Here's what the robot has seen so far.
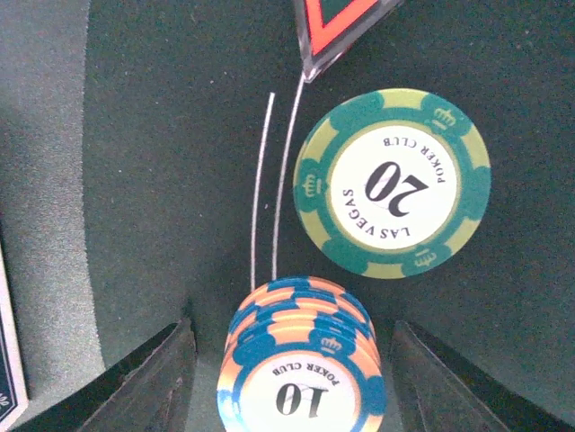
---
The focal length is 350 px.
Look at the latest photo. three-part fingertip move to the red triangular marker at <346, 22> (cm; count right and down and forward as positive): (+0.9, -7.6, +0.7)
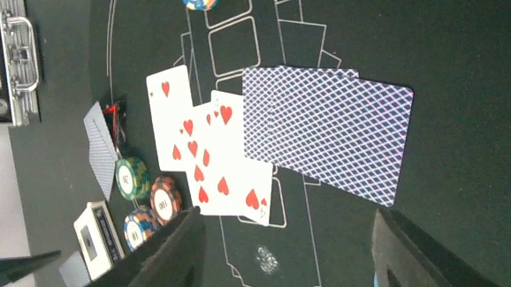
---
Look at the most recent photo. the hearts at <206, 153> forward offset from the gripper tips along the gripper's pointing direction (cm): 15.2
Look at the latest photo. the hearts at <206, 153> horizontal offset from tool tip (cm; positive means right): -6.2
